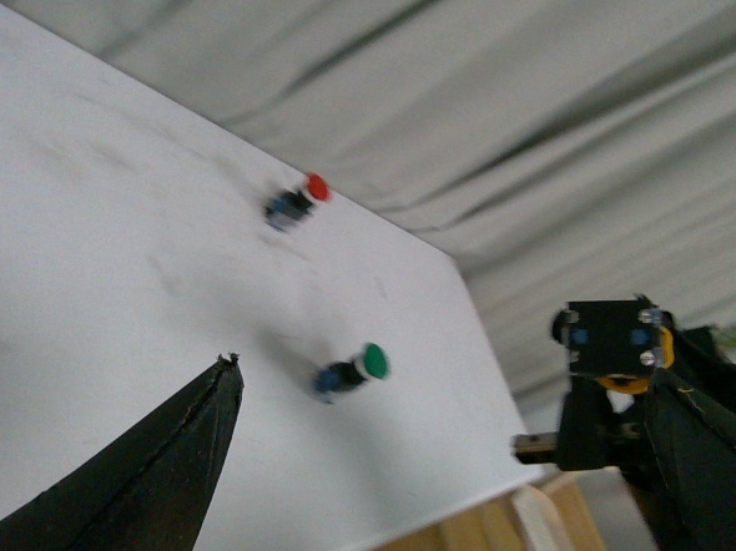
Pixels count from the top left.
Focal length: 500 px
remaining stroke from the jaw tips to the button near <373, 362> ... 11 inches
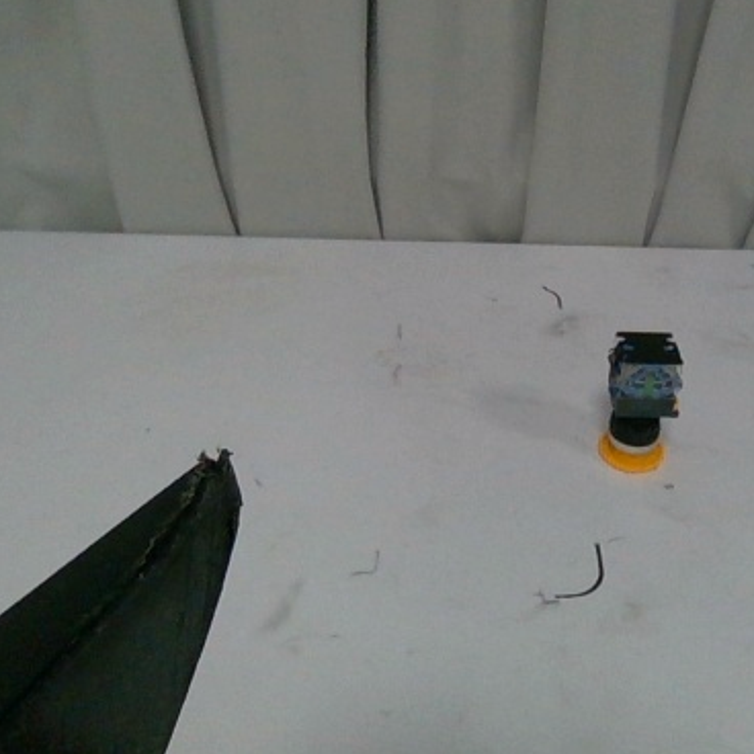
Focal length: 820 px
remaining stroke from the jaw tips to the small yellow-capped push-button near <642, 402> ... 11 inches
